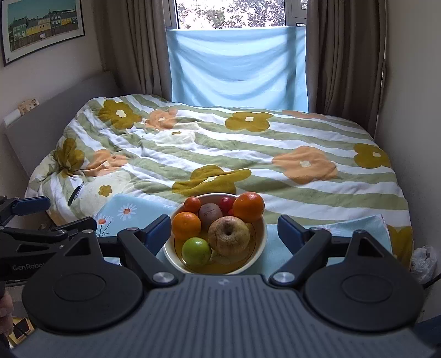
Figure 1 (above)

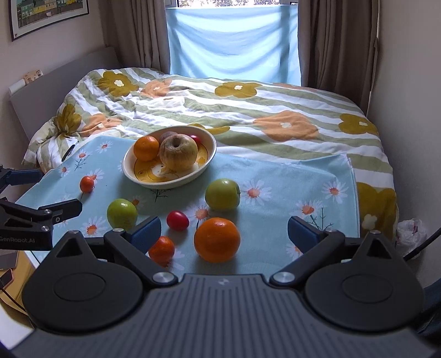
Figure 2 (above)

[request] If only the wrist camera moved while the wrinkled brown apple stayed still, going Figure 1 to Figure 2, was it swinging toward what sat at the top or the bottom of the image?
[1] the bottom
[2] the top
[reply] [1] the bottom
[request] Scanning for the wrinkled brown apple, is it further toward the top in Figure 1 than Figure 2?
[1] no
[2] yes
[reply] [1] no
